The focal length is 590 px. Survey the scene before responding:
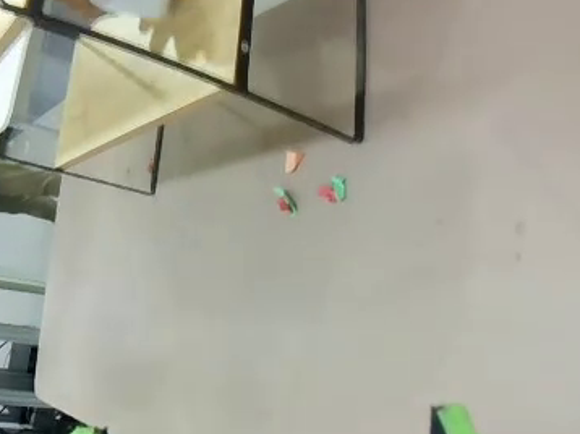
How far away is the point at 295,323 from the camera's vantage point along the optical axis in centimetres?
59.0

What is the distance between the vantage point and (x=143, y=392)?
767 mm

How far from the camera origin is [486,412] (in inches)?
16.49

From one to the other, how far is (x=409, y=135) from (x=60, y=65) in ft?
5.921

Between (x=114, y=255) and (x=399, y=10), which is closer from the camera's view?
(x=399, y=10)

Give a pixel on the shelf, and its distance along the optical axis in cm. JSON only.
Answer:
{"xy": [172, 17], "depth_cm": 56.0}

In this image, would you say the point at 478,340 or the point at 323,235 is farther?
the point at 323,235

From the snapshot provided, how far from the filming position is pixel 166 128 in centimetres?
86.4

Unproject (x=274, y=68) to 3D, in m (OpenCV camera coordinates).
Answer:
(-0.016, -0.182, 0.700)

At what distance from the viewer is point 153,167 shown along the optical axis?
865mm

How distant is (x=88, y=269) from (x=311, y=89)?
0.546 meters

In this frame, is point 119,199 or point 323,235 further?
point 119,199

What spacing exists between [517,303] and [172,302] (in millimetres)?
474

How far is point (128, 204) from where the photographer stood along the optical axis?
2.956 feet

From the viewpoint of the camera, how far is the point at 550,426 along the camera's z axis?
0.378 m

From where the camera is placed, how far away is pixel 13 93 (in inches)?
64.47

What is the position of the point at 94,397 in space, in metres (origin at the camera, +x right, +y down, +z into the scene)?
(-0.308, 0.288, 0.862)

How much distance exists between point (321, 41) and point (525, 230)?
0.333m
